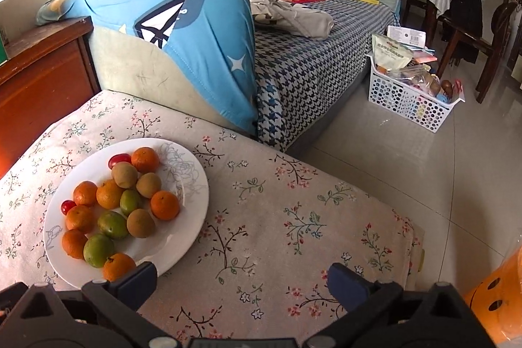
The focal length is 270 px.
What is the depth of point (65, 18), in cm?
36.2
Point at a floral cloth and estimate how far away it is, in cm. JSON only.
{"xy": [280, 218], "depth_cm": 27.2}
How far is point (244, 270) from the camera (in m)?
0.242
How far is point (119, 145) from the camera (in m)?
0.327
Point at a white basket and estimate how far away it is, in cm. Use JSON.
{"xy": [413, 104], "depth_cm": 87.7}
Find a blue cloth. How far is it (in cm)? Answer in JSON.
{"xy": [192, 9], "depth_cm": 24.2}
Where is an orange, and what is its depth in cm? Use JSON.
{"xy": [164, 202], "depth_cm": 25.3}
